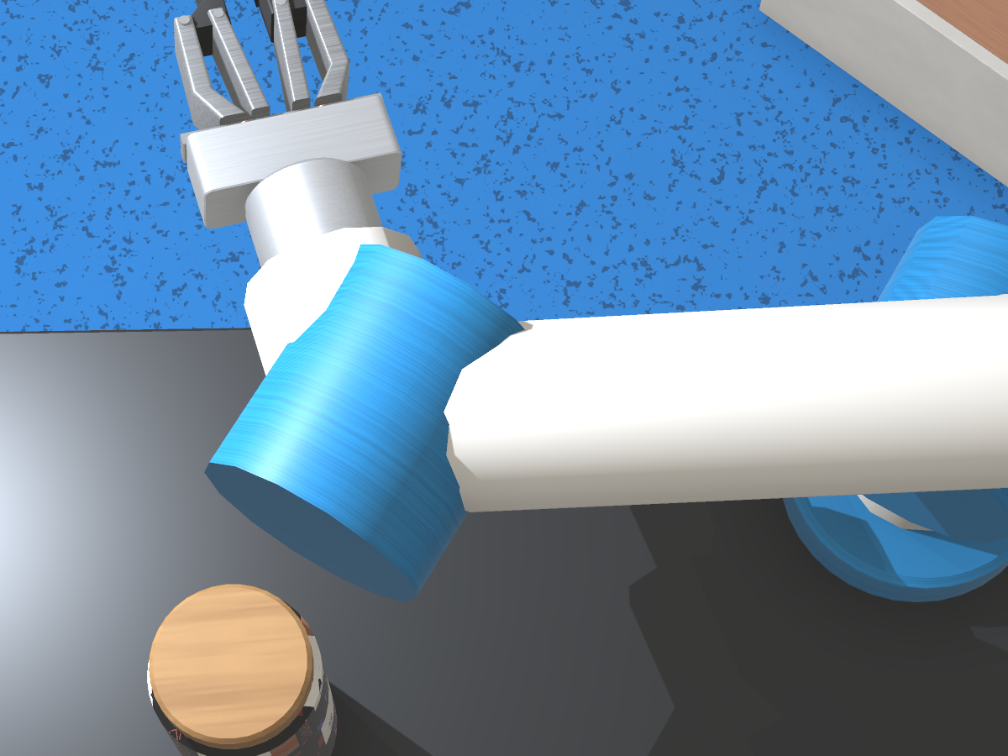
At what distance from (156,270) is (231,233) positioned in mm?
71

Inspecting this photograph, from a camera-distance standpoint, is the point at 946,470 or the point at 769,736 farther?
the point at 769,736

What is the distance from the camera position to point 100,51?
2.131 m

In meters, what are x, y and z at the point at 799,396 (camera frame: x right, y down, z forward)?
(0.112, 0.007, 0.929)

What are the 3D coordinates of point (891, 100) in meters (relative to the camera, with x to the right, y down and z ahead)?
(0.333, -0.239, 2.100)

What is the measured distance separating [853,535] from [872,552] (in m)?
0.012

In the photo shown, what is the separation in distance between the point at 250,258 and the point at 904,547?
3.293 ft

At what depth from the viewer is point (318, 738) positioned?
1104mm

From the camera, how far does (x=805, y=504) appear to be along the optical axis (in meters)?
1.175

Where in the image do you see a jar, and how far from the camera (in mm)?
[240, 677], 1036 mm

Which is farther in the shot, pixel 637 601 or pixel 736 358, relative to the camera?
pixel 637 601

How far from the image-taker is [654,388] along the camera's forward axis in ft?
3.072

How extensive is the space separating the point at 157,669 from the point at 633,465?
236 millimetres

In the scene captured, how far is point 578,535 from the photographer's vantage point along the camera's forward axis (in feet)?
3.950

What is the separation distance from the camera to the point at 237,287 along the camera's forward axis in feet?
6.750

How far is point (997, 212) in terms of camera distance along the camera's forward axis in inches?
82.10

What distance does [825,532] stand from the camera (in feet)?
3.837

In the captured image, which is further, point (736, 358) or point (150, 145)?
point (150, 145)
